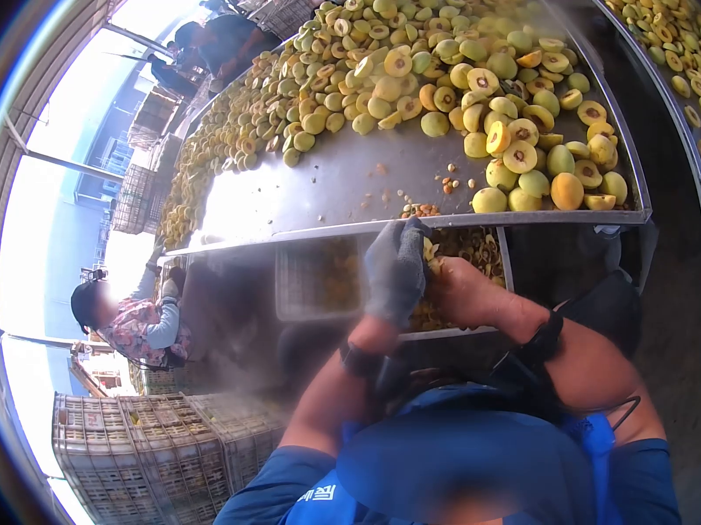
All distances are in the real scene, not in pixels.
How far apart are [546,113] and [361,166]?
420 millimetres

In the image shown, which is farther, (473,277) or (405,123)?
(405,123)

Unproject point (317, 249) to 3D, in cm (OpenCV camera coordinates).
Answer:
(-12.9, -5.3, 105.7)

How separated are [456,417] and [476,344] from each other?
24.3cm

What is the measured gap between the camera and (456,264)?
0.323 m

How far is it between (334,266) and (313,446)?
0.845m

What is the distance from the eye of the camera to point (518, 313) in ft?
0.857

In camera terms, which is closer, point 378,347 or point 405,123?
point 378,347

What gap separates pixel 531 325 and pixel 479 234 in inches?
19.48

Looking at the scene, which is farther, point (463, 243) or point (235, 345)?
point (235, 345)

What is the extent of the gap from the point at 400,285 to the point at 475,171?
306mm

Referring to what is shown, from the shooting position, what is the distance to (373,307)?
31.7cm

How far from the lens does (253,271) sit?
1.262m

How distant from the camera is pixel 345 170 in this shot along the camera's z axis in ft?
2.056

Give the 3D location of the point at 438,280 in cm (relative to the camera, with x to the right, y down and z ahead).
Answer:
(10.6, 2.2, 31.5)

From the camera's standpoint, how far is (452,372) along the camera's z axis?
442 millimetres

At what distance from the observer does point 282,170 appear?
768 mm

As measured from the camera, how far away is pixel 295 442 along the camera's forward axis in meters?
0.286

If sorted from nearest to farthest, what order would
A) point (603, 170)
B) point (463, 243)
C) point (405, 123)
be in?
point (603, 170)
point (405, 123)
point (463, 243)

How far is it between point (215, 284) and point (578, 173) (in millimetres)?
1686

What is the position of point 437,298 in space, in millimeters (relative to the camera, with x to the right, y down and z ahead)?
(105, 44, 314)

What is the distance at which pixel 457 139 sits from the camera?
490 mm

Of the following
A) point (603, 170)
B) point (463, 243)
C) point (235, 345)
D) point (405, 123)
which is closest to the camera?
point (603, 170)
